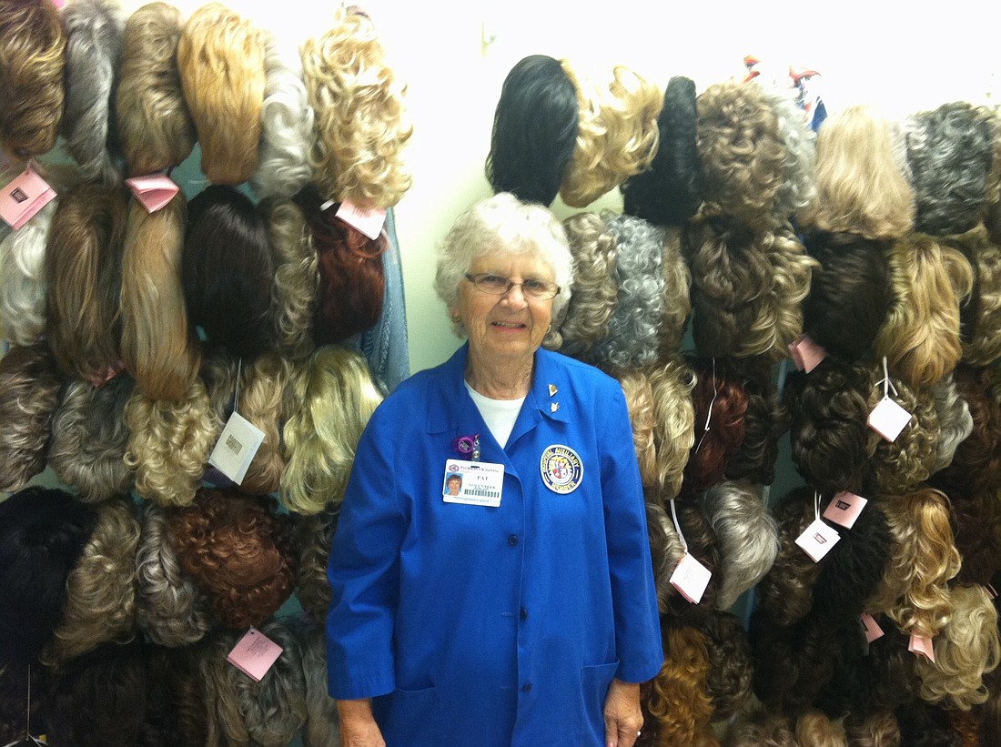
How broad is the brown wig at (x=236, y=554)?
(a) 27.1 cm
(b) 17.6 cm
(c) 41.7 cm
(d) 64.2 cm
b

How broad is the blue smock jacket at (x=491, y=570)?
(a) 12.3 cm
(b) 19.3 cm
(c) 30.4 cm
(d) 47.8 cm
d

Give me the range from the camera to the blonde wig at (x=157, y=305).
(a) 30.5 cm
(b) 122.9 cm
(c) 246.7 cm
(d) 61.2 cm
b

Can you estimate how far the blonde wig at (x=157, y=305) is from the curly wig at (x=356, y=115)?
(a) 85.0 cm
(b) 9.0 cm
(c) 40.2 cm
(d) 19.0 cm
c

